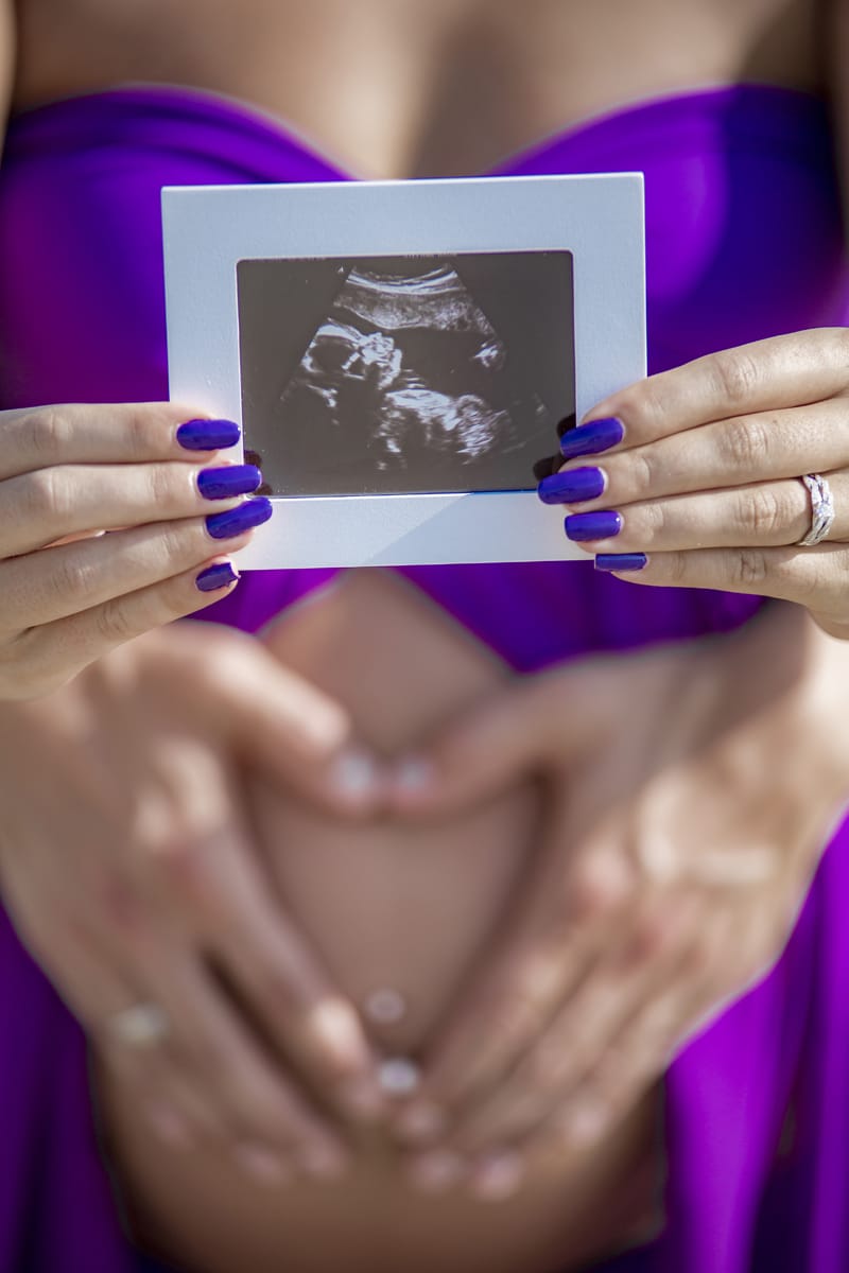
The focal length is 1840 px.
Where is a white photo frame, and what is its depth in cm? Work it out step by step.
Position in the image: (408, 234)
Edge pixels: (171, 352), (644, 314)
Size in pixels = √((644 − 171)² + (352 − 314)²) = 475 px
Physical size ≈ 13.6 cm
Distance from the camera = focal length × physical size / size in pixels = 1840 × 13.6 / 475 = 52.7 cm
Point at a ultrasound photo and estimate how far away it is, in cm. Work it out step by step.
Position in the image: (405, 369)
Edge pixels: (242, 382), (573, 359)
Size in pixels = √((573 − 242)² + (382 − 359)²) = 332 px
Physical size ≈ 9.7 cm
Distance from the camera = focal length × physical size / size in pixels = 1840 × 9.7 / 332 = 53.8 cm
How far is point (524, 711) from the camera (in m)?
0.609
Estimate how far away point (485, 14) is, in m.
0.613
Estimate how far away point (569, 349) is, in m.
0.535
